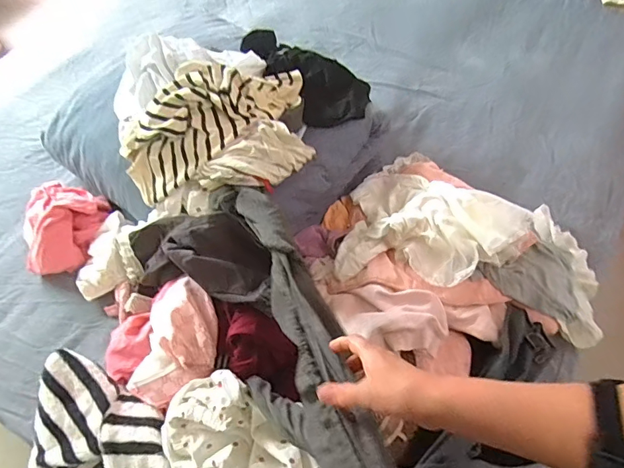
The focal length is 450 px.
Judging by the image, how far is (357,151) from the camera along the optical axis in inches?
40.58

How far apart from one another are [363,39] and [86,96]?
32.82 inches

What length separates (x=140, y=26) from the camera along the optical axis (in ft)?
5.281

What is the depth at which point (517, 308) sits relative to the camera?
2.974ft

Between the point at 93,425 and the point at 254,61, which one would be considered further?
the point at 254,61

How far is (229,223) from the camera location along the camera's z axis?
2.853ft

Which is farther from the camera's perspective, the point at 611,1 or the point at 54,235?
the point at 611,1

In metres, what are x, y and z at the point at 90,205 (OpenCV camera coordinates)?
(-0.536, -0.069, 1.099)

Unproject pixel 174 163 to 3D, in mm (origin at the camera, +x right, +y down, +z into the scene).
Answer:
(-283, -145, 940)

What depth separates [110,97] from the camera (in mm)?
1070

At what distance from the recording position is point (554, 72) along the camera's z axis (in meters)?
1.303

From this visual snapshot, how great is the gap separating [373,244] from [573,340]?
445 millimetres

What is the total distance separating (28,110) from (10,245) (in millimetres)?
512

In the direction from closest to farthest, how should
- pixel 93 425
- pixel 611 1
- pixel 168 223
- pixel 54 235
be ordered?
pixel 93 425 < pixel 168 223 < pixel 54 235 < pixel 611 1

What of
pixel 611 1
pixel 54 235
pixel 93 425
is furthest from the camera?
pixel 611 1

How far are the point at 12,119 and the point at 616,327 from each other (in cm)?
217.0

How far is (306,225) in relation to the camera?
1089 millimetres

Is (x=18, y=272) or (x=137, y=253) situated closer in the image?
(x=137, y=253)

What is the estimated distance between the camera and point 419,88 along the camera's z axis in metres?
1.322

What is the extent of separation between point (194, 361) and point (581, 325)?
2.488ft

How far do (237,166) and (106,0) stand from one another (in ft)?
6.722

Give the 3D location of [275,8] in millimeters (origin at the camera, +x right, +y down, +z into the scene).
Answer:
(-126, -773, 1562)

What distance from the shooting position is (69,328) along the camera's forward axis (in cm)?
100.6
